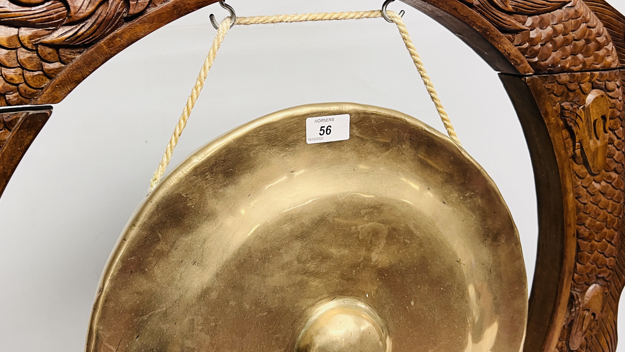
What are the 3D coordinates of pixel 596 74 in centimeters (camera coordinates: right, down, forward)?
(40, -14, 95)

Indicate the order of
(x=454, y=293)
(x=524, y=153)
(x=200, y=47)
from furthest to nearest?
(x=524, y=153)
(x=200, y=47)
(x=454, y=293)

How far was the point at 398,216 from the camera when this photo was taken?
0.81 meters

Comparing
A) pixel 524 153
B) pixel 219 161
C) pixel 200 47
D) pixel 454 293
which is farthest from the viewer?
pixel 524 153

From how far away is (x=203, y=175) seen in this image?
69cm

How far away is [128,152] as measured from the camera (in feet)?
3.45

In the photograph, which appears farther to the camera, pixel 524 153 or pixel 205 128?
pixel 524 153

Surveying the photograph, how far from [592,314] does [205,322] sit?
24.2 inches

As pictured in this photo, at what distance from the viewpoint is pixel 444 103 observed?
1.34 meters

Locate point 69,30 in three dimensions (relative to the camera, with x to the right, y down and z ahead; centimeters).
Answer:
(-24, -14, 63)

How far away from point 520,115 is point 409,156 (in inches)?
9.8

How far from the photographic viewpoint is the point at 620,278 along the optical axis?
3.44ft

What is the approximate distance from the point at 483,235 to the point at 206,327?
38 cm

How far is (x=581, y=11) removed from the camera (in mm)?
925

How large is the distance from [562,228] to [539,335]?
16cm

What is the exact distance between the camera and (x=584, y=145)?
37.6 inches

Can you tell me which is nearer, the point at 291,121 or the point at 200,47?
the point at 291,121

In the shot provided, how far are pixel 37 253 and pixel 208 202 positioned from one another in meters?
0.45

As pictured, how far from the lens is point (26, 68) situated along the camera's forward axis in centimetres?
62

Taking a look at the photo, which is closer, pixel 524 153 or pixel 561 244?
pixel 561 244

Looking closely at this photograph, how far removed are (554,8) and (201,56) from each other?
1.75 feet

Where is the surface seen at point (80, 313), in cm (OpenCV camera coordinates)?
(-37, 22, 105)

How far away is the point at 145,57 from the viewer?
1031mm
